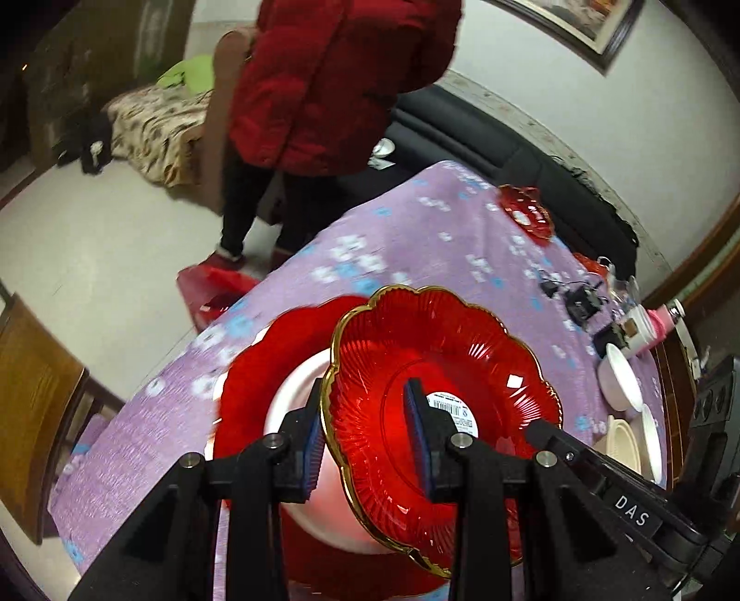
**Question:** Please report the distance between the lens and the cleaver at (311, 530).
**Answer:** I can't spot any cleaver.

**Question:** Point to a purple flowered tablecloth, then give the depth in centimeters.
**Answer:** (415, 239), 34.0 centimeters

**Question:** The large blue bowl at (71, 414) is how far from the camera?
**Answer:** I can't answer that: there isn't a large blue bowl in the photo.

**Question:** Compute the depth of the red coat at (332, 84) in camera coordinates.
**Answer:** 45.2 centimeters

